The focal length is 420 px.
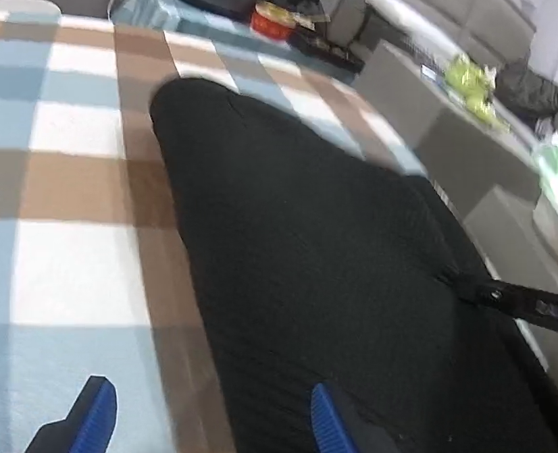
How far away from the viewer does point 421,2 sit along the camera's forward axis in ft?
9.09

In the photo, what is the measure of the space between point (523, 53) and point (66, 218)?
14.070 feet

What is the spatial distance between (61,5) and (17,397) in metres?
1.70

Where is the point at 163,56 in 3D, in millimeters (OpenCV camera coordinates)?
(-127, -203, 451)

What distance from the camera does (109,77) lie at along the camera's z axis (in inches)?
14.54

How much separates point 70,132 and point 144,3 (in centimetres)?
102.2

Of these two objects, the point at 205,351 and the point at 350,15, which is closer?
the point at 205,351

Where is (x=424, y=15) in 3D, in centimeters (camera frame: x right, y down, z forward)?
(118.5, -166.4, 285.4)

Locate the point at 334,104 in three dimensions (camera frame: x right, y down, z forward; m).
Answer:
(0.076, -0.163, 0.544)

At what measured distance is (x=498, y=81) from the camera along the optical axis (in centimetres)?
270.4

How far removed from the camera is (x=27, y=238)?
0.21 metres

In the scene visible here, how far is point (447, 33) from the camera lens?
3.00 meters

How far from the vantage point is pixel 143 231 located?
255 millimetres

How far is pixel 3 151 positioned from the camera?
245mm

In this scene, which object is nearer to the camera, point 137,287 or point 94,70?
point 137,287

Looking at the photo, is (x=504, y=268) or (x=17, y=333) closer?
(x=17, y=333)

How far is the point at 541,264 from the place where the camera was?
0.44 m

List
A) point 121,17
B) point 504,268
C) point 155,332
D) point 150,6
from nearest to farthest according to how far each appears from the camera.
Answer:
point 155,332, point 504,268, point 150,6, point 121,17

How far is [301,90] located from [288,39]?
0.71 meters

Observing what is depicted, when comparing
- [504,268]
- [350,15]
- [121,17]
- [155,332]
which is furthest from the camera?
[350,15]

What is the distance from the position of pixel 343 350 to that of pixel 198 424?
0.08 meters

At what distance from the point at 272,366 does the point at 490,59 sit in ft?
13.07

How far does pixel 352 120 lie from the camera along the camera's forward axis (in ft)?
1.73
